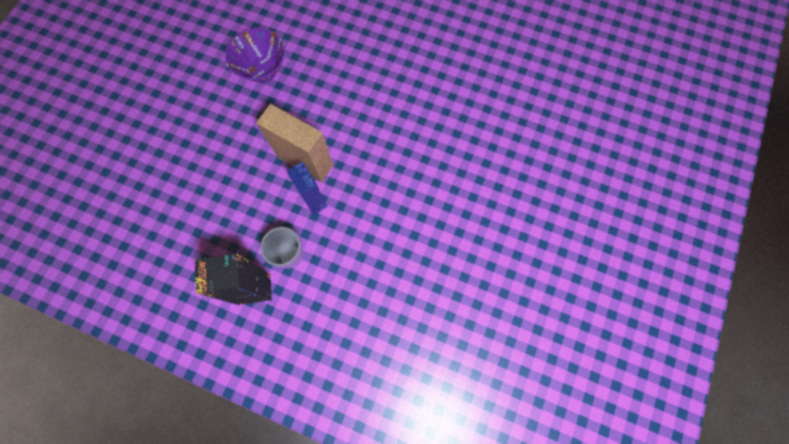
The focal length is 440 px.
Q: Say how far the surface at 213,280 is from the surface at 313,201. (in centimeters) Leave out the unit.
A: 17
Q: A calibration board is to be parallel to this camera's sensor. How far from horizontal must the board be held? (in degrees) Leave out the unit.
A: 16
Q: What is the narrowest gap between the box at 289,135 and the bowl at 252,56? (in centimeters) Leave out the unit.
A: 8
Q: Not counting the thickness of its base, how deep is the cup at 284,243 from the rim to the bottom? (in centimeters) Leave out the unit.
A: 6
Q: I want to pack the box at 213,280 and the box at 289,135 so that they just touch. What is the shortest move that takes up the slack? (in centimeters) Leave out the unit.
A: 15
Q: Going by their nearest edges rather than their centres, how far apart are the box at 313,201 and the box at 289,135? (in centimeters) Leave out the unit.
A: 1
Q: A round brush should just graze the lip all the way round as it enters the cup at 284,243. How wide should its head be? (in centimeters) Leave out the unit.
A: 4
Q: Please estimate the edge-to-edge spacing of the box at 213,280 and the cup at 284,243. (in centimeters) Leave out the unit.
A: 1
